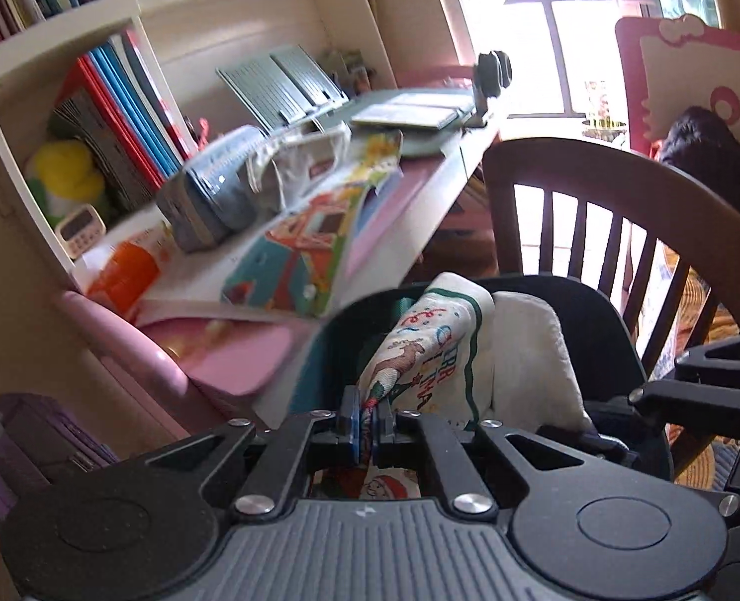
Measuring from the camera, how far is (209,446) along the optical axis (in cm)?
8.3

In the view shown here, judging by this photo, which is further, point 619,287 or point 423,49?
point 423,49

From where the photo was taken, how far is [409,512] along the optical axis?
5.7cm

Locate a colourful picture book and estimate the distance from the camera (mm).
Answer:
[314, 252], 338 mm

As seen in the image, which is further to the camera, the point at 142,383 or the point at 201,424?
the point at 201,424

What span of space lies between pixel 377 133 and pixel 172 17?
59.9 centimetres

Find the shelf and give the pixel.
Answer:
(54, 34)

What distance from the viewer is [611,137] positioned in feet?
6.385

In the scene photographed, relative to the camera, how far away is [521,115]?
8.054 ft

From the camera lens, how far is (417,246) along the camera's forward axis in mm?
500

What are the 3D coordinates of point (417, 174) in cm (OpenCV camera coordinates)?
(6.6, -17.4, 49.1)

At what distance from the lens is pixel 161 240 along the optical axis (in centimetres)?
44.2

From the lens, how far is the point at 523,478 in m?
0.064

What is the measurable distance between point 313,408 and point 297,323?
80mm

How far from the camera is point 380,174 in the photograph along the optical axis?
1.511 ft

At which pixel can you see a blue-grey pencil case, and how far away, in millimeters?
(218,193), 394 millimeters

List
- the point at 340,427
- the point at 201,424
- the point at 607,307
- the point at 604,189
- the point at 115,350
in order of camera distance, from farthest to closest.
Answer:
the point at 604,189, the point at 201,424, the point at 115,350, the point at 607,307, the point at 340,427

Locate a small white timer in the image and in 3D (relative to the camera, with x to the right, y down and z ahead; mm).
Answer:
(81, 228), at (-428, -109, 422)

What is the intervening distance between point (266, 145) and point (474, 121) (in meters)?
0.387

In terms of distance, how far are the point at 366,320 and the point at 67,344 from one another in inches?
25.19

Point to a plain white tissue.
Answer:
(532, 352)

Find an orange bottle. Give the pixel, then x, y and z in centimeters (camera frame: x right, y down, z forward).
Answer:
(124, 278), at (-30.5, -2.9, 38.9)

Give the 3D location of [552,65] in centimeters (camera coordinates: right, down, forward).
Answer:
(132.2, -169.6, 205.5)
